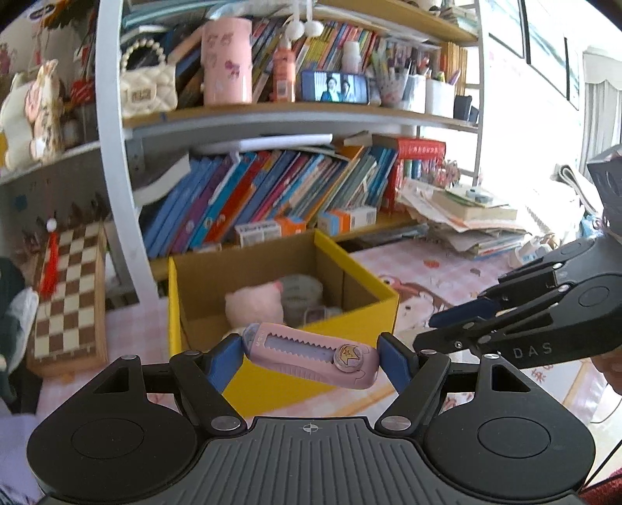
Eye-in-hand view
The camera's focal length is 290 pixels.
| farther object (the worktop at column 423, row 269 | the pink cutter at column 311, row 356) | worktop |
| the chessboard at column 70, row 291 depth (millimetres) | 341 |
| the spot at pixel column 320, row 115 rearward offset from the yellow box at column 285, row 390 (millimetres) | 310 |
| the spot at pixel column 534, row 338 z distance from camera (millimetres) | 93 |
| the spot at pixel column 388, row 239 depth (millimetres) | 744 |
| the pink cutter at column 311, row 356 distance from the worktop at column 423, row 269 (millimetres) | 507 |
